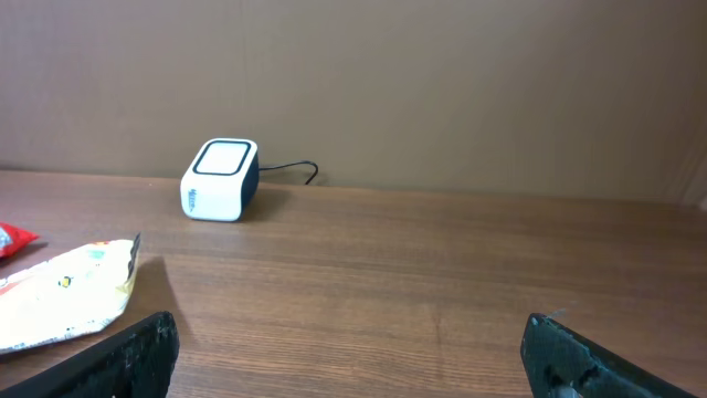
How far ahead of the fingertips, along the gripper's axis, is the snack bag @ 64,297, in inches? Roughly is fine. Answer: About 7 inches
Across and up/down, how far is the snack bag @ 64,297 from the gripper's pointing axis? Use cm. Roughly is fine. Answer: 25 centimeters left, then 14 centimeters down
